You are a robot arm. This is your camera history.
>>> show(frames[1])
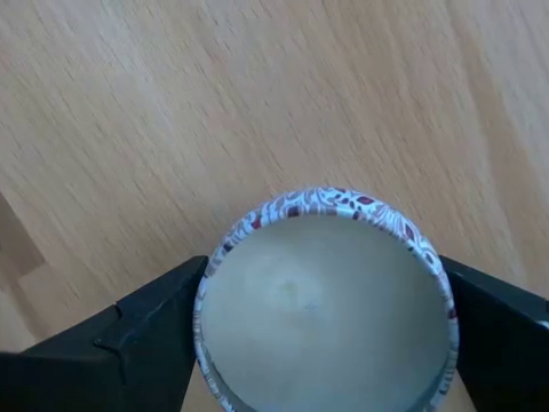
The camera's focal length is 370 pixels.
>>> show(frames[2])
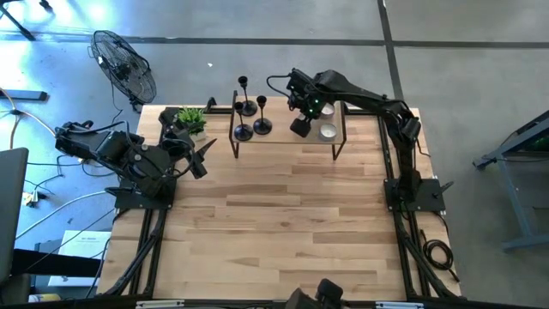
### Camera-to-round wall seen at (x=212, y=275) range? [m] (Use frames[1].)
0.081 m

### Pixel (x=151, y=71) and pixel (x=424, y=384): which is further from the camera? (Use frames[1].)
pixel (x=151, y=71)

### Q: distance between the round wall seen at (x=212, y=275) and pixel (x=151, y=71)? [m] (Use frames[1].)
0.060 m

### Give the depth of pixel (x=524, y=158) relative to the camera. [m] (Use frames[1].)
0.102 m

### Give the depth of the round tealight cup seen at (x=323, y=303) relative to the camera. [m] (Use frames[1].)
0.086 m

